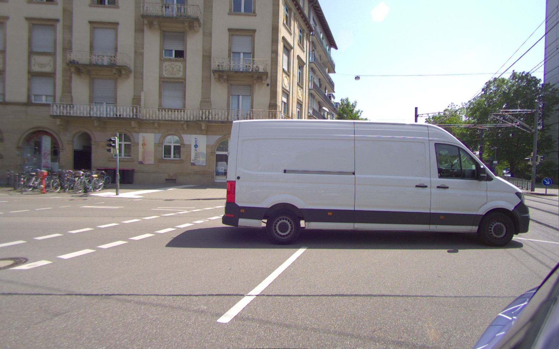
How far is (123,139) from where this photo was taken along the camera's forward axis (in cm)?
2576

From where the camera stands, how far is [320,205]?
19.4ft

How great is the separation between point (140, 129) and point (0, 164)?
33.4 ft

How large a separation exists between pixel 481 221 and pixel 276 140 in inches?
180

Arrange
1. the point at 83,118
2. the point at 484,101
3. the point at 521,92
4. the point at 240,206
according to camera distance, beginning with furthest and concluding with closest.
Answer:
the point at 484,101 > the point at 521,92 > the point at 83,118 > the point at 240,206

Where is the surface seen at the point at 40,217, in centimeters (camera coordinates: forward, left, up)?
(861, 702, -135)

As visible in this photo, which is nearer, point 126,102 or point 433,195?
point 433,195

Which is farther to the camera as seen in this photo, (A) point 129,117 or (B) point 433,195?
(A) point 129,117

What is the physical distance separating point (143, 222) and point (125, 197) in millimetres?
8351

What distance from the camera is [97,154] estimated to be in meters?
21.2

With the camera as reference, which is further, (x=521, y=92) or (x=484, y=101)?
(x=484, y=101)

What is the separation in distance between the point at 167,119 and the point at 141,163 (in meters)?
3.73

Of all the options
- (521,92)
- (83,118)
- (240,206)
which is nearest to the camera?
(240,206)

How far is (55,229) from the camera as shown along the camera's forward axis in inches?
276

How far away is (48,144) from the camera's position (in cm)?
2143

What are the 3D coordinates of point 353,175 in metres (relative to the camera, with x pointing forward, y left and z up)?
(5.92, -1.60, -0.09)

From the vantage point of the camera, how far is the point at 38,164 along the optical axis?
2279cm

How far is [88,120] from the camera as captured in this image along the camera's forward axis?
20.6 m

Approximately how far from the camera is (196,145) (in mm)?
21579

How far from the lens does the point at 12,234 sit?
654 centimetres

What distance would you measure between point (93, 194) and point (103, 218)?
869 cm

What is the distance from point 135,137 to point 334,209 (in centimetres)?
1948

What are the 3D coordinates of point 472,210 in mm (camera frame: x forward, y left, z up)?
(5948, -4044, -775)
